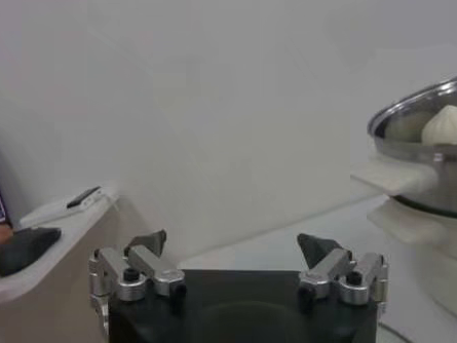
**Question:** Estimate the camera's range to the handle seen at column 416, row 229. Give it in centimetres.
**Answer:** 34.2 centimetres from the camera.

